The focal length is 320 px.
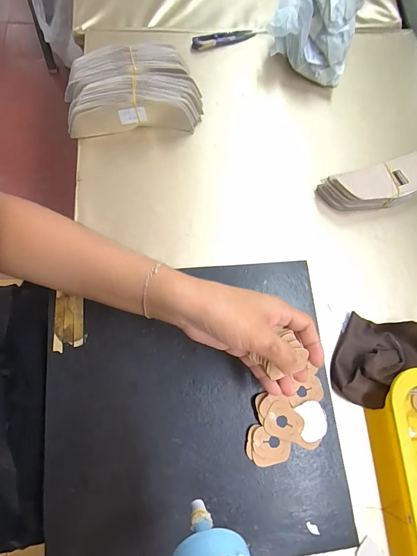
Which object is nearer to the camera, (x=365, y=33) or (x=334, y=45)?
(x=334, y=45)

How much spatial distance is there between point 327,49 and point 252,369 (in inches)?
17.35

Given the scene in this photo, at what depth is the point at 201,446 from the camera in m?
0.321

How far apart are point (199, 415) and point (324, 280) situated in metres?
0.229

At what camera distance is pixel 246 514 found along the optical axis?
0.308m

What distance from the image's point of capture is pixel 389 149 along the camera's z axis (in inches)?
18.88

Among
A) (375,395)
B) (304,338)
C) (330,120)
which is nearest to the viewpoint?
(304,338)

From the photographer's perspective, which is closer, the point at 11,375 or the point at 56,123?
the point at 11,375

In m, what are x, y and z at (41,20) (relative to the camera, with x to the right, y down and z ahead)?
(-0.371, -0.566, 0.692)

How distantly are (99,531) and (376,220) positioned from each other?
48.2cm

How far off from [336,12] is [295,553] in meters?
0.624

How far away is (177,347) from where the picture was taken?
0.347 meters

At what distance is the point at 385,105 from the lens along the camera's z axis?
496 mm

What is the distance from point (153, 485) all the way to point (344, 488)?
19.4cm

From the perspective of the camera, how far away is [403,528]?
33.3cm

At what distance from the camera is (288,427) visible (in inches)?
12.83

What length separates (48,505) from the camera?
0.938 feet

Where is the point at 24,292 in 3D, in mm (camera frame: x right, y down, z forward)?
(-255, 20, 419)

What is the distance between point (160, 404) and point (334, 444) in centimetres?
18.8

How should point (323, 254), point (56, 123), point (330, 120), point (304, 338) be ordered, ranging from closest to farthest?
point (304, 338) < point (323, 254) < point (330, 120) < point (56, 123)

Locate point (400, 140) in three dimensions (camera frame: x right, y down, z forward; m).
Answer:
(0.277, -0.198, 0.482)

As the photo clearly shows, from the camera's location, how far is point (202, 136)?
45.5 centimetres

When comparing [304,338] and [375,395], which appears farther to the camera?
[375,395]
